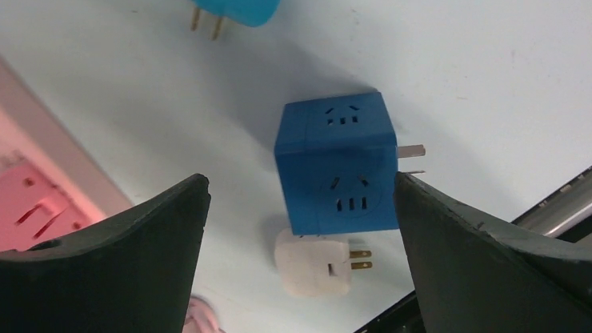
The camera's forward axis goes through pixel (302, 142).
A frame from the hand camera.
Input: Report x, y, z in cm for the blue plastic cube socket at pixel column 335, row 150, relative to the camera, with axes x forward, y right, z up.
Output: [16.2, 1.6, -0.4]
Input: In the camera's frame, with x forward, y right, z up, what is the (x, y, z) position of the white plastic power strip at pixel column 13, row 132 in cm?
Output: [20.7, -17.5, 0.6]
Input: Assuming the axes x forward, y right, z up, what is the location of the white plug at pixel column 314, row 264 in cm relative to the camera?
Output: [26.4, 1.0, -9.4]
